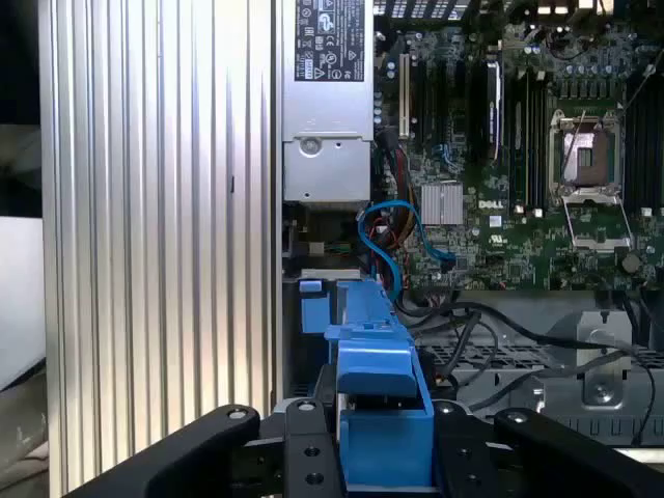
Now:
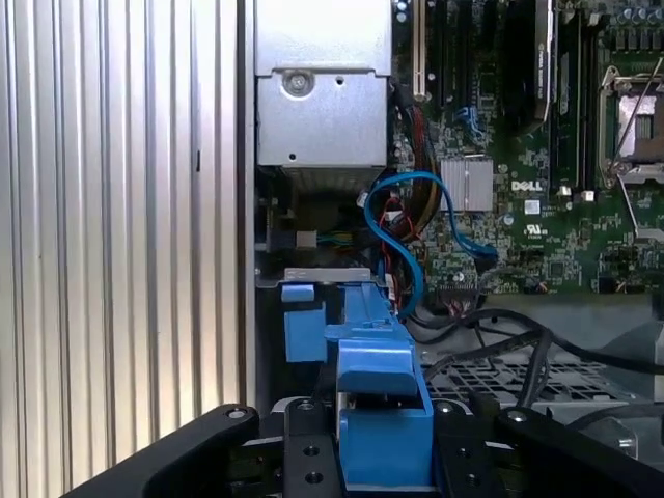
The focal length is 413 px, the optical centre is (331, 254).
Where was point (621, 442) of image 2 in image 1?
[535, 391]
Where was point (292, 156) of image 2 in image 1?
[306, 194]
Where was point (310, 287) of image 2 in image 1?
[319, 282]
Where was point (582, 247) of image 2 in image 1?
[536, 253]
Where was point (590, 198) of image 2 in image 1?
[539, 215]
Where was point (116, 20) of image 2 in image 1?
[170, 75]
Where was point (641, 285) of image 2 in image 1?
[582, 283]
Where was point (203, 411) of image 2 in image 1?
[236, 380]
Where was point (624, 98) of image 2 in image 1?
[568, 135]
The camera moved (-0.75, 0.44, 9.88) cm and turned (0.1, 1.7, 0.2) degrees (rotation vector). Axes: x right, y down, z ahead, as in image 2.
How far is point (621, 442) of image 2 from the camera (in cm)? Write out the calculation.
Match in image 1: (535, 391)
Lens distortion: small
Without the rotation = (535, 391) rotated by (-0.1, -1.7, -0.2) degrees = (521, 389)
Disparity in x = 521 - 621 = -100 px
Pixels from centre = 521 - 331 = 190 px
Depth = (focal length × move right - pixels from centre × move ahead) / disparity = (413 × (-0.75) - 190 × 9.88) / (-100) = (-309.75 - 1877.2) / (-100) = -2186.95 / (-100) = 21.9 cm
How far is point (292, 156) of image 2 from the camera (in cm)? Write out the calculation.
Match in image 1: (306, 194)
Lens distortion: small
Without the rotation = (306, 194) rotated by (-0.1, -1.7, -0.2) degrees = (293, 195)
Disparity in y = 195 - 156 = 39 px
Pixels from centre = 195 - 254 = -59 px
Depth = (focal length × move down - pixels from centre × move ahead) / disparity = (413 × 0.44 - (-59) × 9.88) / 39 = (181.72 - (-582.92)) / 39 = 764.64 / 39 = 19.6 cm
